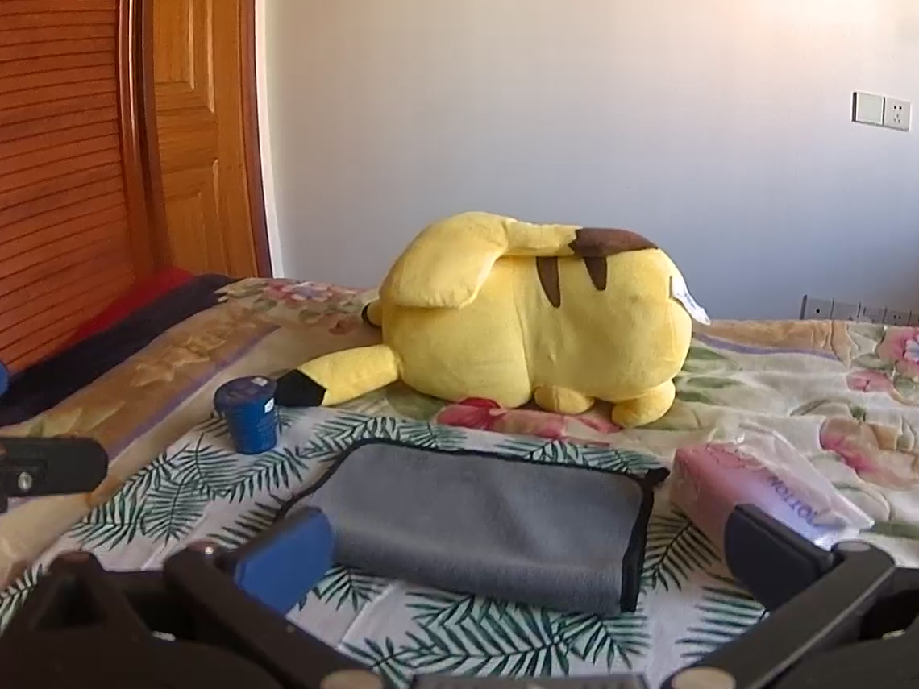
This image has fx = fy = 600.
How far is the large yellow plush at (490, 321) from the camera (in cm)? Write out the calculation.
Actual span ~ 21.9 cm
Opposite edges: (486, 398), (497, 216)
Span in pixels = sqrt((497 - 486)**2 + (398 - 216)**2) = 182 px
Depth = focal length * actual span / span in pixels = 600 * 21.9 / 182 = 72.2 cm
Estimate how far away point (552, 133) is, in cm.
158.7
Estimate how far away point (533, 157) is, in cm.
163.1
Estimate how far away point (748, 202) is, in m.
1.519
